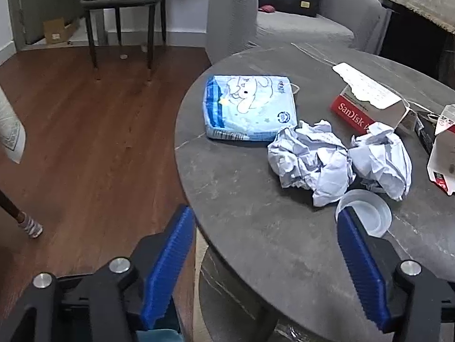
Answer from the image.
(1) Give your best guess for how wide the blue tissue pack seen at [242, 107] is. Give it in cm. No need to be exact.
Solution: Roughly 8 cm.
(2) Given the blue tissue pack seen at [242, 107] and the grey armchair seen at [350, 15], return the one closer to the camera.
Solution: It's the blue tissue pack.
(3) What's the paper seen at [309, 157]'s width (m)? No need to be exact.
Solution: Approximately 0.05 m.
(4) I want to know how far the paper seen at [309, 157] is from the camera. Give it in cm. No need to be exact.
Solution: It's about 19 cm away.
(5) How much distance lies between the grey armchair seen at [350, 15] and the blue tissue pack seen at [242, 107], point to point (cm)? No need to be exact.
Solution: Around 117 cm.
